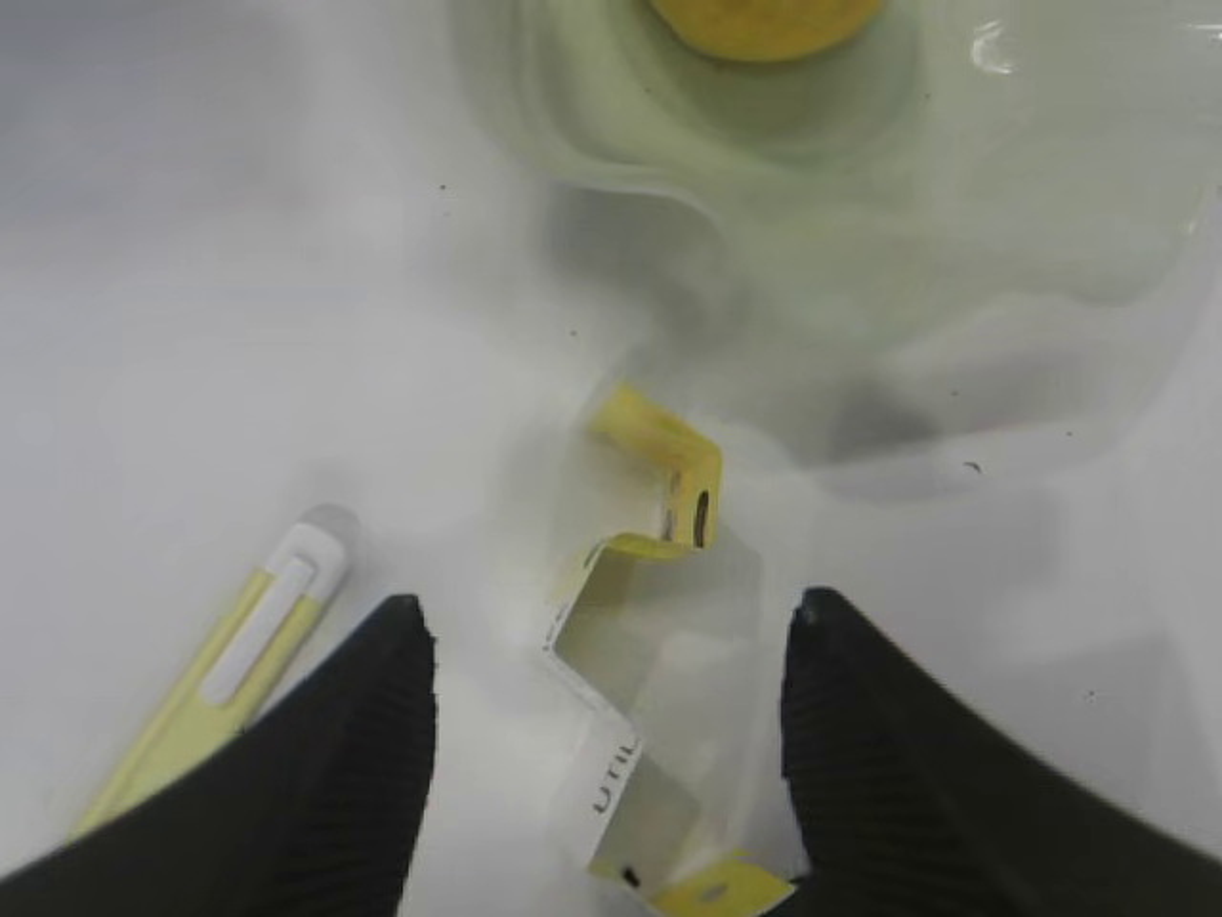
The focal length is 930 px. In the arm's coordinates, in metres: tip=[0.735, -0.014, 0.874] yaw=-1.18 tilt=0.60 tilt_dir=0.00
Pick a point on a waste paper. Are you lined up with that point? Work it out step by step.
Waste paper: at (615, 780)
Where the gripper would land, going straight down: (496, 588)
Error right in the picture ≈ 0.025 m
Error up in the picture ≈ -0.039 m
Picture right, in the arm's axes = (cos(yaw), sin(yaw)) = (cos(-1.18), sin(-1.18)) = (0.381, -0.925)
Picture up, in the arm's axes = (-sin(yaw), cos(yaw)) = (0.925, 0.381)
Move = error right × picture right + error up × picture up = 0.025 × (0.381, -0.925) + (-0.039) × (0.925, 0.381) = (-0.027, -0.038) m
Target = tip + move = (0.735, -0.014) + (-0.027, -0.038) = (0.708, -0.052) m
Length of the move = √((-0.027)² + (-0.038)²) = 0.047 m
Lined up (within 0.02 m)? 0.047 ≥ 0.02, so no
